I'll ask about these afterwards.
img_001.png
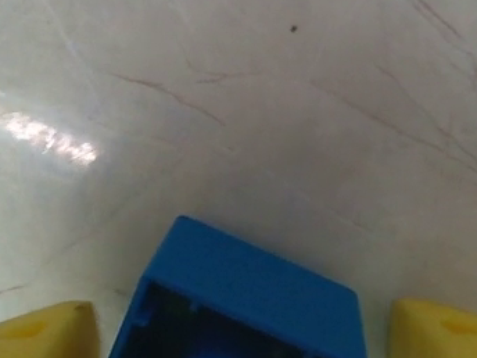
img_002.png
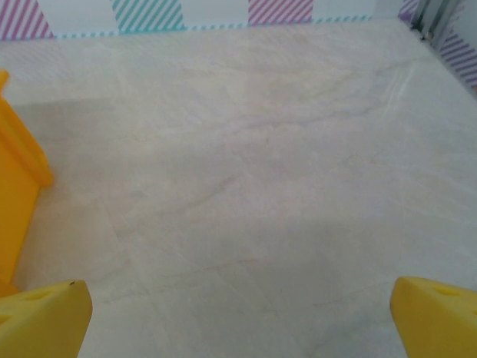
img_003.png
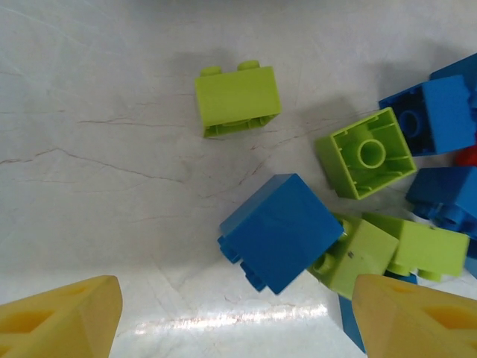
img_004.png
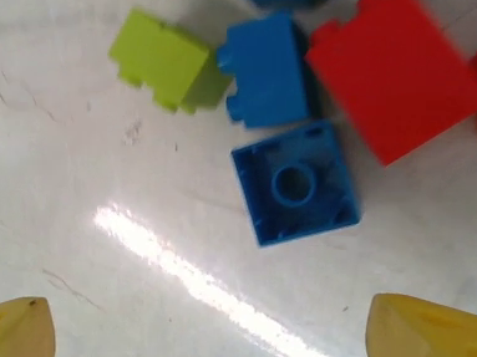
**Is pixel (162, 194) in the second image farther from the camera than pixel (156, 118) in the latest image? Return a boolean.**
True

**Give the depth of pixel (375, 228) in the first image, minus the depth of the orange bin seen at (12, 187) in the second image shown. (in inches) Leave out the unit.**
-3.8

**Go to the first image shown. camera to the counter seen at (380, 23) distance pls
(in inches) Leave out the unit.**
3.1

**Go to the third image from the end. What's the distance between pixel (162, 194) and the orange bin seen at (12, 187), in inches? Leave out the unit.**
3.7

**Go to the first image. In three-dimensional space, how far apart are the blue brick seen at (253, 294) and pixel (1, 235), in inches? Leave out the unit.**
2.0

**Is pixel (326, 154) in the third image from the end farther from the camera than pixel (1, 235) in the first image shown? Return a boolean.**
True

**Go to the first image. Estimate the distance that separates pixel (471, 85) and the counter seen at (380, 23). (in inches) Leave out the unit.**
0.7

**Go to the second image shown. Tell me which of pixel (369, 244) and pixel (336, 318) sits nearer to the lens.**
pixel (336, 318)

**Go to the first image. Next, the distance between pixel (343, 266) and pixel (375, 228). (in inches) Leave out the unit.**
0.3

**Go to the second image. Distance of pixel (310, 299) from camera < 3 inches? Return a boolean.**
False

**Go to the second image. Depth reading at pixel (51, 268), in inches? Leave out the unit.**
7.4

